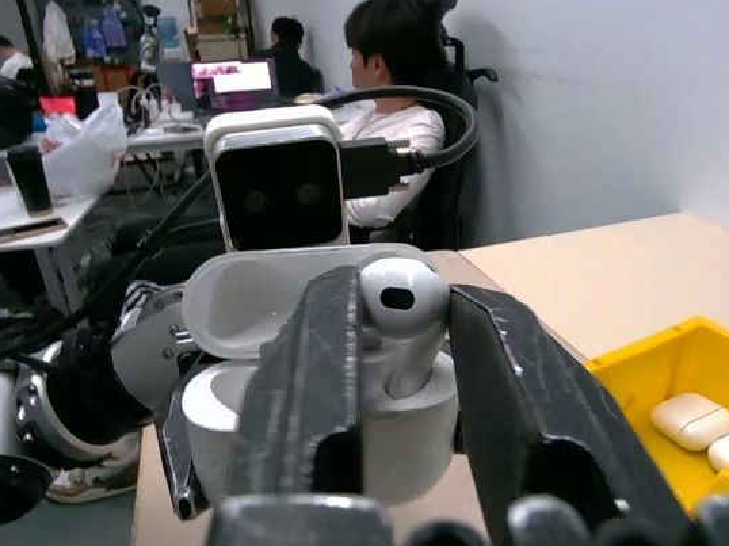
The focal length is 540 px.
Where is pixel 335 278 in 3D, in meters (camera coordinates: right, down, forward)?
(-0.005, 0.001, 0.089)

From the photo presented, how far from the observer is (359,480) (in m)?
0.061

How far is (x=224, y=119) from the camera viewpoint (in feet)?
0.606

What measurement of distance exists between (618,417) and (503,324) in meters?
0.019

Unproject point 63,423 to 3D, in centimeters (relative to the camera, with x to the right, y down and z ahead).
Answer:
(-15.7, 7.8, 27.9)

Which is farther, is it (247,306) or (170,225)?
(170,225)

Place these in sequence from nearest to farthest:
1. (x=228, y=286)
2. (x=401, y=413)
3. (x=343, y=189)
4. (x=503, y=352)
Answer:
(x=503, y=352)
(x=401, y=413)
(x=228, y=286)
(x=343, y=189)

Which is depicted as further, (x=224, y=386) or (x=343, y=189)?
(x=343, y=189)

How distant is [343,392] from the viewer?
0.061 meters

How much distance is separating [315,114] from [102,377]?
7.12 inches

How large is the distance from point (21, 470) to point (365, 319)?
10.48 inches

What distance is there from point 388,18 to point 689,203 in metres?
0.694

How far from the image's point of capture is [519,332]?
75 millimetres

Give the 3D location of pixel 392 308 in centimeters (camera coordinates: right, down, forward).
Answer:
(0.5, 0.6, 9.4)

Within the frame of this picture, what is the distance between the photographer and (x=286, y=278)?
0.490ft

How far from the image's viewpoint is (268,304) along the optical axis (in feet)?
0.482

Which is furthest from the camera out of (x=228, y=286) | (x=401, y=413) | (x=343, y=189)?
(x=343, y=189)

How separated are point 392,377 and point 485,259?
0.624m

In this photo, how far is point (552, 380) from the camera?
67 millimetres

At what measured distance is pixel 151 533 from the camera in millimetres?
348

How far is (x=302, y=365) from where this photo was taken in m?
0.065

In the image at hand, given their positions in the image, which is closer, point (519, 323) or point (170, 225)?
point (519, 323)
